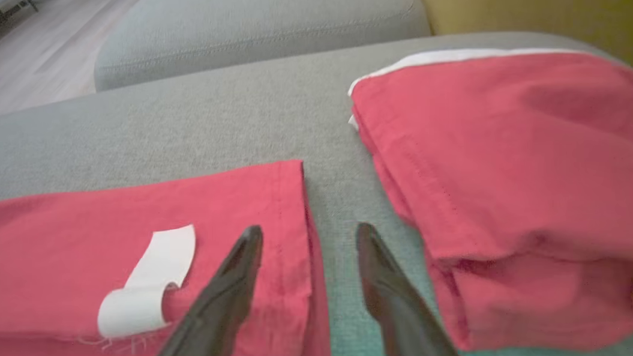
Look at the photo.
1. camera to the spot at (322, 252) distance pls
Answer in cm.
From where the picture was taken, the spot at (322, 252) is about 14.2 centimeters away.
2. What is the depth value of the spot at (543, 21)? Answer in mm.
From where the picture was taken, the spot at (543, 21) is about 380 millimeters away.
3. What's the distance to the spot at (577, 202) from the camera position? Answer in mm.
The spot at (577, 202) lies at roughly 108 millimeters from the camera.
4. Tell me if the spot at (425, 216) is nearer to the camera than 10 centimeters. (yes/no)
no
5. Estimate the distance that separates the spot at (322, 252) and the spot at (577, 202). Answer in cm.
The real-world distance between the spot at (322, 252) and the spot at (577, 202) is approximately 10.2 centimeters.
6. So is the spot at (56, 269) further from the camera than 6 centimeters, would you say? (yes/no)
yes
